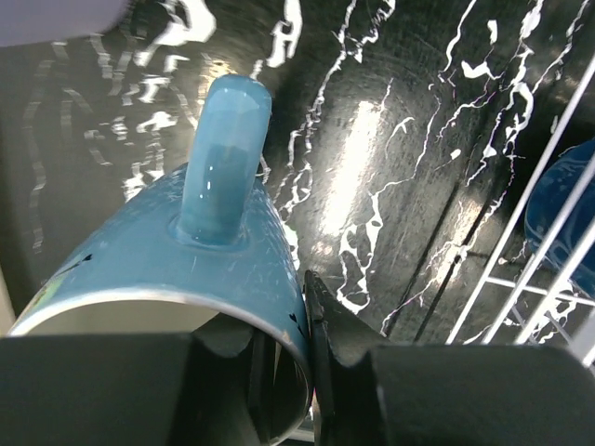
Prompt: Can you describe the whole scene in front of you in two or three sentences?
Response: My black gripper is at the rim of a light blue mug with a pale inside, above a dark, shiny surface with white marble-like veins. At the right is a white wire rack with a dark blue rounded item behind its bars. Part of a purple object shows in the top left corner.

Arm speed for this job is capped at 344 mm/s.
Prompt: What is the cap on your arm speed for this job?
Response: 344 mm/s

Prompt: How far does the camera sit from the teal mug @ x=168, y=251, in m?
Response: 0.087 m

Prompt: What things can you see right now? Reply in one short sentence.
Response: I see a light blue mug, a white wire rack, a dark blue rounded item, part of a purple object and a dark surface with white veins.

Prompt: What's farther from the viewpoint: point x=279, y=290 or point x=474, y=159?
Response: point x=474, y=159

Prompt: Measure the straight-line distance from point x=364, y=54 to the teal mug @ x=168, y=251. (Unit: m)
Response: 0.166 m

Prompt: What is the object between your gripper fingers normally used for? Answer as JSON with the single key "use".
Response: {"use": "holding drinks such as coffee or tea"}

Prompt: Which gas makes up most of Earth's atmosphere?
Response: Nitrogen

